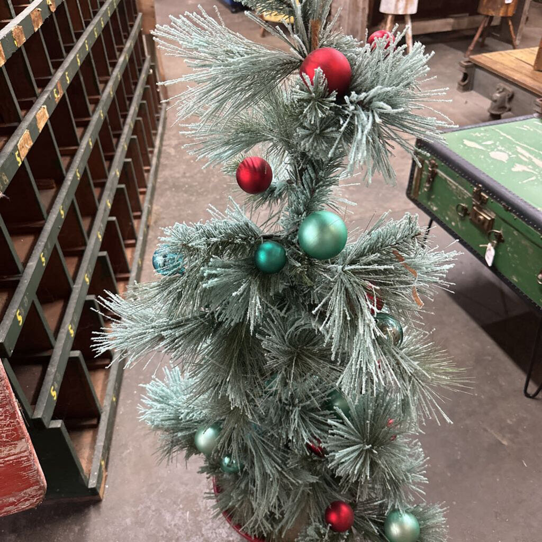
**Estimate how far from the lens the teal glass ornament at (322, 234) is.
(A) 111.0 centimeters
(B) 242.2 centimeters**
A

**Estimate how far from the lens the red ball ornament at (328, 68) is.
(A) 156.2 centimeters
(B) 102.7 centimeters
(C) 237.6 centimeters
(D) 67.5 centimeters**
B

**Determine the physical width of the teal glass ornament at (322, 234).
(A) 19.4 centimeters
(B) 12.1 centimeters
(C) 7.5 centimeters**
C

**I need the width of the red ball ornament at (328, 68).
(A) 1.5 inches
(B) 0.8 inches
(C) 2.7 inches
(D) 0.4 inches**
C

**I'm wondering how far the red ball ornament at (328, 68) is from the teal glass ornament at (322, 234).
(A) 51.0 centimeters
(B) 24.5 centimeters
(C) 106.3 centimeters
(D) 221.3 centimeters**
B

